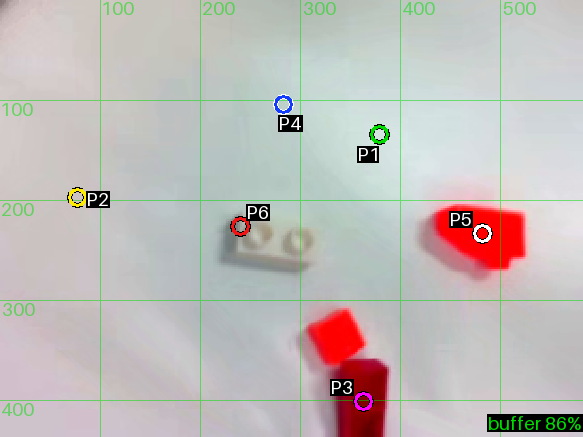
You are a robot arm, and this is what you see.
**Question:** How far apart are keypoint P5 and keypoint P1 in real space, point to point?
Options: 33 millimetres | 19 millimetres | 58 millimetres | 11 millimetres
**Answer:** 58 millimetres

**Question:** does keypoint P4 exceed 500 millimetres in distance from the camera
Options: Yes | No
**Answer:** No

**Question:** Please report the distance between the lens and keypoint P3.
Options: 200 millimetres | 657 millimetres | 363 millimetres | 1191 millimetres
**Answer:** 200 millimetres

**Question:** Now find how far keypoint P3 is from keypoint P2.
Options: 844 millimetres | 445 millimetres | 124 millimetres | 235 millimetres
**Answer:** 124 millimetres

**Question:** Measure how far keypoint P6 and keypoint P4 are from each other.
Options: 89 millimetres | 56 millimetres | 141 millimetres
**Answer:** 56 millimetres

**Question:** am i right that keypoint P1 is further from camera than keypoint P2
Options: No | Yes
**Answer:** Yes

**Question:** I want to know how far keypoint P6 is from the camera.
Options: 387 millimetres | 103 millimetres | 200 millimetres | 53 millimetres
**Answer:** 200 millimetres

